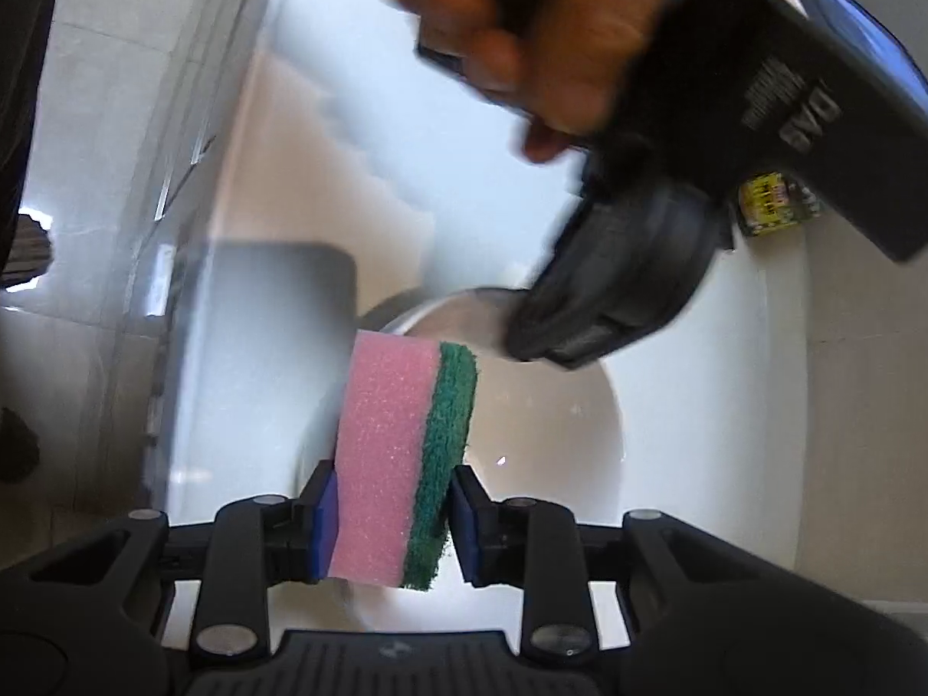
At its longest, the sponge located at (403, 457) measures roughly 5.9cm.
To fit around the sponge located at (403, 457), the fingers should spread 2.7cm.
